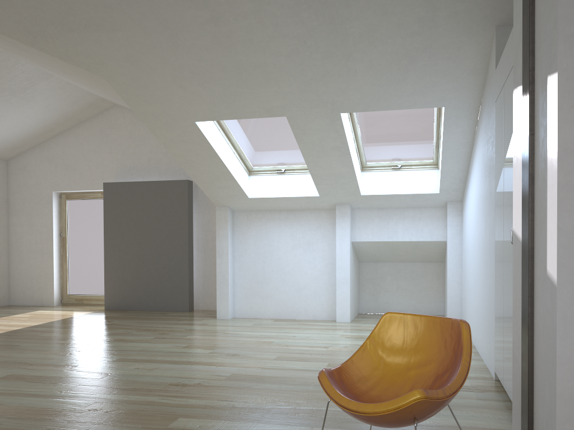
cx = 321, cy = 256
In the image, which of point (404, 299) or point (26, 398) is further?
point (404, 299)

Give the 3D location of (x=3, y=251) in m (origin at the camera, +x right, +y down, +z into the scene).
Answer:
(-6.01, -0.09, 9.40)

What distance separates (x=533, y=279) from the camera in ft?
6.21

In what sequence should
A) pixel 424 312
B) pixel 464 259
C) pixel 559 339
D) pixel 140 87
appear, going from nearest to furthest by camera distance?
1. pixel 559 339
2. pixel 140 87
3. pixel 464 259
4. pixel 424 312

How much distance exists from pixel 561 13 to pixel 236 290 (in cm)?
661

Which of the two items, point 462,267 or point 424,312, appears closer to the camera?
point 462,267

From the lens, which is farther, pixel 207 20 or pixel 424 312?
pixel 424 312

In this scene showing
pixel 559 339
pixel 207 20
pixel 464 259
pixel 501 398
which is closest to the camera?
pixel 559 339

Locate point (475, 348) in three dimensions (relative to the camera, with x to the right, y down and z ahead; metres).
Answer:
(1.64, 0.99, 5.30)

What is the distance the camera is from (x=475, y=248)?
17.7 feet

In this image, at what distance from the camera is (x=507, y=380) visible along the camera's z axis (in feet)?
11.3

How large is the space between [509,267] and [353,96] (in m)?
2.48

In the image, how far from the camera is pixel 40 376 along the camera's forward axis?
4208mm

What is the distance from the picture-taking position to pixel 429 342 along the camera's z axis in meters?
2.65

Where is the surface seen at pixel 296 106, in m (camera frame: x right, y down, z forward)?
(-0.26, -1.55, 5.13)

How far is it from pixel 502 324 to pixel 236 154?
4.36 metres

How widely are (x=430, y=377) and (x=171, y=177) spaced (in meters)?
7.32

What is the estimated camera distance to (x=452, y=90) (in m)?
4.74

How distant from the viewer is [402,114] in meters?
5.76

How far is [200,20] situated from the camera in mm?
4145

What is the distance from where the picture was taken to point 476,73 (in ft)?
14.7

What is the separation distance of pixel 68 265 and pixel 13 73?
371 cm

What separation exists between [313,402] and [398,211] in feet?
13.9
